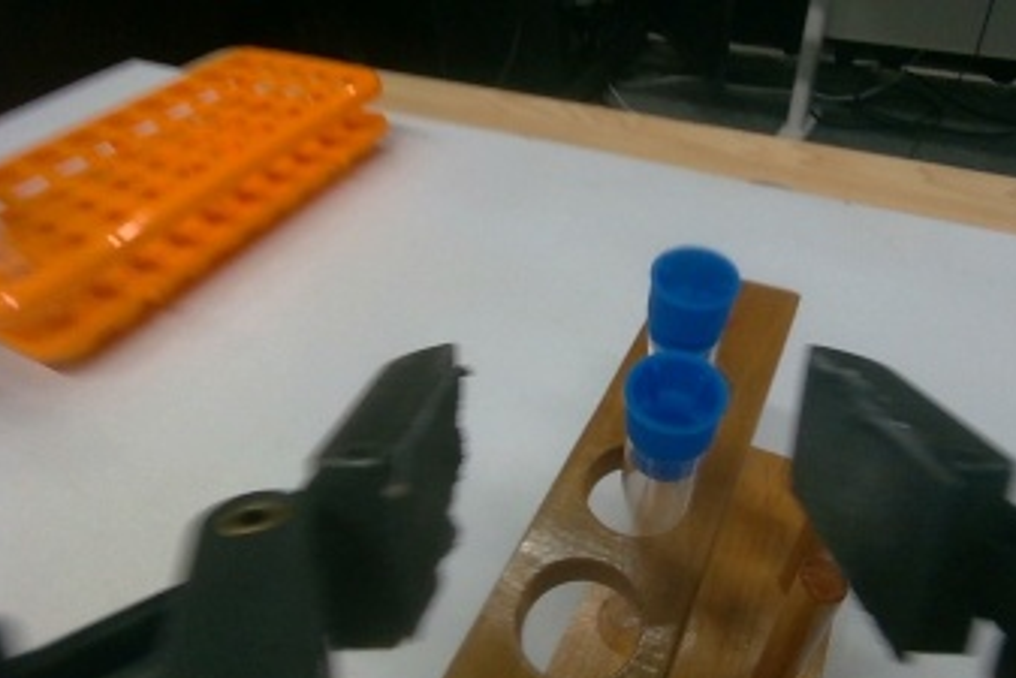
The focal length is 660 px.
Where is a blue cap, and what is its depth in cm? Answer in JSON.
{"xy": [676, 387], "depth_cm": 10.6}
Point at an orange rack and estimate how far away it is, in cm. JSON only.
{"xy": [140, 197], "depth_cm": 31.3}
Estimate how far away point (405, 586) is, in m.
0.074
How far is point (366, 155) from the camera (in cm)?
42.0
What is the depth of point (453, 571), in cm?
21.6
